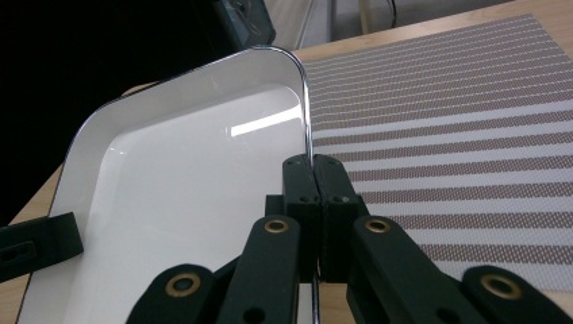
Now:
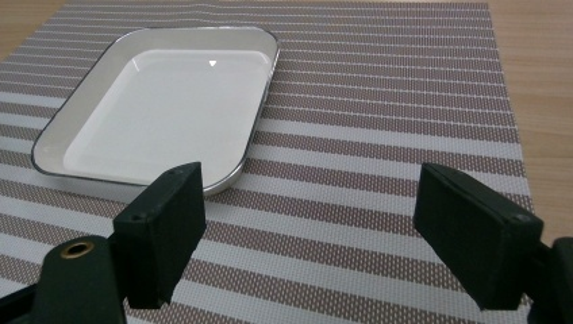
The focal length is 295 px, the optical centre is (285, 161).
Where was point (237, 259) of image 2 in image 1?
[410, 207]
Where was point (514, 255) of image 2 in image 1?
on the gripper
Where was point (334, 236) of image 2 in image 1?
[478, 179]
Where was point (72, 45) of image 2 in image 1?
hidden
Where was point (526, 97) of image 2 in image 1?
out of view
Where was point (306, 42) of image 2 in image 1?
[396, 69]
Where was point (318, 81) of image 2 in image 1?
[418, 91]
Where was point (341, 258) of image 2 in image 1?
[490, 190]
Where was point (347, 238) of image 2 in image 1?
[489, 178]
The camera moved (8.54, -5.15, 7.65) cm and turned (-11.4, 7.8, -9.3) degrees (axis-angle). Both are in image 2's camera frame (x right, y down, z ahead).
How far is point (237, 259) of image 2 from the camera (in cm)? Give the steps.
Same point in image 1: (410, 207)
Lens distortion: small
With the camera's turn undone = (410, 207) rotated by (11.4, -7.8, 9.3) degrees = (360, 163)
Shift in x = 360 - 237 = 123 px
Pixels from centre = 360 - 285 = 75 px
Depth = (focal length · move right - pixels from centre · move ahead) / shift = (295 · 8.54 - 75 · 7.65) / 123 = (2519.3 - 573.75) / 123 = 1945.55 / 123 = 15.8 cm
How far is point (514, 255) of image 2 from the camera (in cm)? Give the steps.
Same point in image 1: it moves with the camera, so can't triangulate
Depth by eye ≈ 6.4 cm
